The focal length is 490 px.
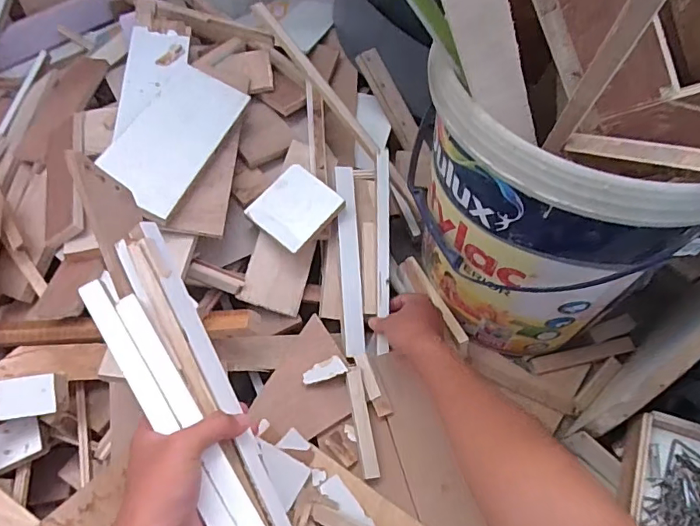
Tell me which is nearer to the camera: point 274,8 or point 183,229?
point 183,229

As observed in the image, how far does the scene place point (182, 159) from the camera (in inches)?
23.50

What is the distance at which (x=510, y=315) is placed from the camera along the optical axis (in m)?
0.569

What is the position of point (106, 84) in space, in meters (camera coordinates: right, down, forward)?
(-0.377, -0.277, 0.767)

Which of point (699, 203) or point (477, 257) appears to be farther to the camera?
point (477, 257)

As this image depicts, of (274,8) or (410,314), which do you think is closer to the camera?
(410,314)

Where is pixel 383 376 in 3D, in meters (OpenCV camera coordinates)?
(0.042, 0.141, 0.614)

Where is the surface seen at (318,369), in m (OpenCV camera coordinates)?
(-0.038, 0.128, 0.597)

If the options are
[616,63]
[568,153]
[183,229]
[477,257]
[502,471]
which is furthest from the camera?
[183,229]

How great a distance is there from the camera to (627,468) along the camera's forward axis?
49.9 centimetres

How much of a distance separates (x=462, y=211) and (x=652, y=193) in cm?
17.7

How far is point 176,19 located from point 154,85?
0.154m

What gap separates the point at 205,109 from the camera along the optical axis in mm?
635

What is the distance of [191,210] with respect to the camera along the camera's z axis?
59.2 cm

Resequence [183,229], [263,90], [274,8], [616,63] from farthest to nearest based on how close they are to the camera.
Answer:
1. [274,8]
2. [263,90]
3. [183,229]
4. [616,63]

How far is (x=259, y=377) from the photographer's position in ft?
2.058

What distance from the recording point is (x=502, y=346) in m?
0.646

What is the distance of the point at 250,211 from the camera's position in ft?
2.074

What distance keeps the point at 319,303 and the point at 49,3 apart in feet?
2.555

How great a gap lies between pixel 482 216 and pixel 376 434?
281mm

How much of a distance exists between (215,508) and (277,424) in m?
0.229

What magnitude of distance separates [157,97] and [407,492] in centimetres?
57.6

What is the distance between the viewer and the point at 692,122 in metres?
0.352
